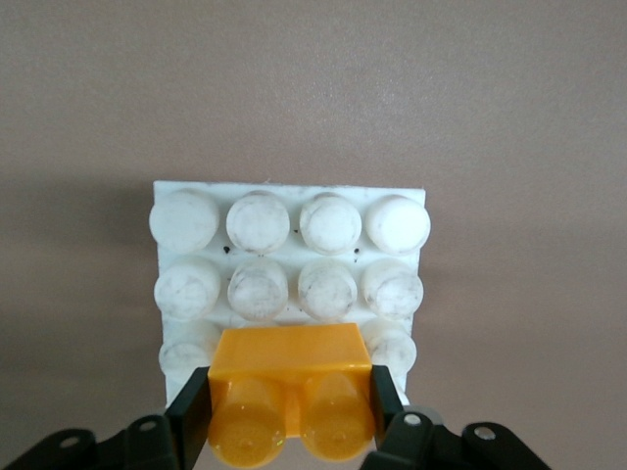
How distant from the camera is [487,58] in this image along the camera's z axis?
17.8 centimetres

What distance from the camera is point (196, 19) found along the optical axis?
0.162 metres

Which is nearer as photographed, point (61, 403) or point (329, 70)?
point (329, 70)

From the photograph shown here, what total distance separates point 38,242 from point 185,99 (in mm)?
97

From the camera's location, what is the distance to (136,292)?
18.8cm

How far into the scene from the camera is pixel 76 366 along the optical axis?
19.4cm

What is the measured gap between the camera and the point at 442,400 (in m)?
0.220

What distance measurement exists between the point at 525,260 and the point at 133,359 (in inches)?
8.44

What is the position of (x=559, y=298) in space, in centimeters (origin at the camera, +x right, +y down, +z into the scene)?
(13.7, 3.3, 21.2)

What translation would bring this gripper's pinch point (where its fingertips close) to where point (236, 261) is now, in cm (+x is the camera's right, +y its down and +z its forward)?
(-2.7, -5.2, 1.5)

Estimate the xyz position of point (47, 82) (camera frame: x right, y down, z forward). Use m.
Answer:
(-0.116, -0.068, 0.162)

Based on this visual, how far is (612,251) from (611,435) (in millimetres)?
123

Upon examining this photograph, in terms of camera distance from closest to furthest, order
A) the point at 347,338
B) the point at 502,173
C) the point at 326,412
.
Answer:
the point at 326,412 → the point at 347,338 → the point at 502,173

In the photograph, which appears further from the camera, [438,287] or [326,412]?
[438,287]

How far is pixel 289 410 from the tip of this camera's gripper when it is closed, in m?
0.021

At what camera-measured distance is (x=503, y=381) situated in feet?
0.724

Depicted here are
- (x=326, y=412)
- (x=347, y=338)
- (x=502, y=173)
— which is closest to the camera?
(x=326, y=412)

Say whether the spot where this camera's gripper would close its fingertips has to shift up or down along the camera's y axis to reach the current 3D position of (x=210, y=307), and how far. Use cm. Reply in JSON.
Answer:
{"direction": "up", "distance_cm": 3.0}

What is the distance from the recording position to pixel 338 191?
0.587 ft

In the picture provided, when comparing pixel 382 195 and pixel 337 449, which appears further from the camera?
pixel 382 195

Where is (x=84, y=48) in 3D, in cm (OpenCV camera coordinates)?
(-9.9, -8.2, 16.1)

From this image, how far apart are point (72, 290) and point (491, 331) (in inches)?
8.70

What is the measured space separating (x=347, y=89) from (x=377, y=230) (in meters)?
0.067

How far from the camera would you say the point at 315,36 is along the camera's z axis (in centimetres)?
16.9

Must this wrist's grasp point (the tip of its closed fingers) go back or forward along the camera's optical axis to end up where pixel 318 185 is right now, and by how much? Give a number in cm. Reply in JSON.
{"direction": "forward", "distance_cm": 2.0}

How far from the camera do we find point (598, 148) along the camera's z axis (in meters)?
0.194

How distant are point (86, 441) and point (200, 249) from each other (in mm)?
85
